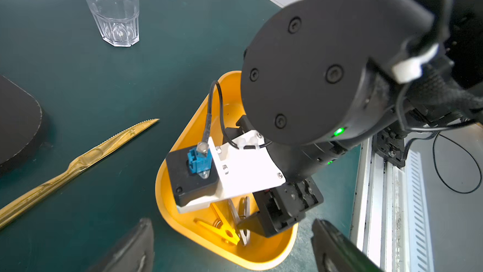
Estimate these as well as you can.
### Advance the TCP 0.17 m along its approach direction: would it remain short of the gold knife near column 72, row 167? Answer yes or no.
no

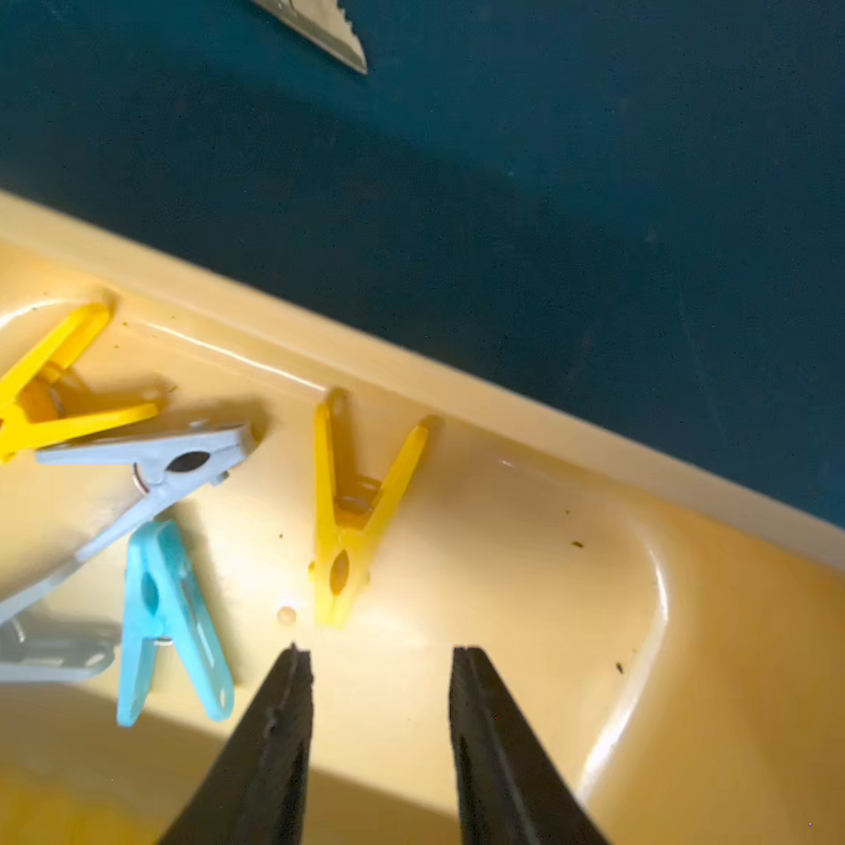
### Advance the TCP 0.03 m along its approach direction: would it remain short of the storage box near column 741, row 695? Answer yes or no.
no

